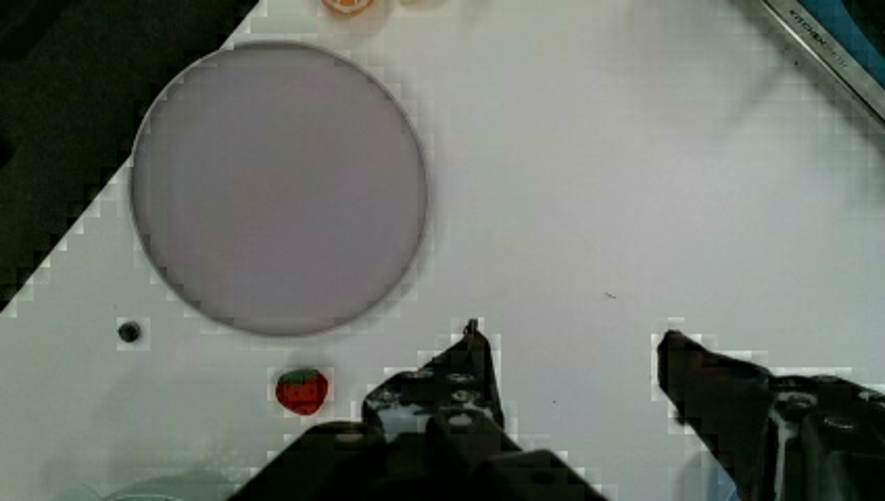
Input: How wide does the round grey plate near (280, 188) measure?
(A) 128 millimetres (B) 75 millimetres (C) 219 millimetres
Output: C
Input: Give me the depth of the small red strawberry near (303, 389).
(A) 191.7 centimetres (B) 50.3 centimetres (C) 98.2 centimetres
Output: B
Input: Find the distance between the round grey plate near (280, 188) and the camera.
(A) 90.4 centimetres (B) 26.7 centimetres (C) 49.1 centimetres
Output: C
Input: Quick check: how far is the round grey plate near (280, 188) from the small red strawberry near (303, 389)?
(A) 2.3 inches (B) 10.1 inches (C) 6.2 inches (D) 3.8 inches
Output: C
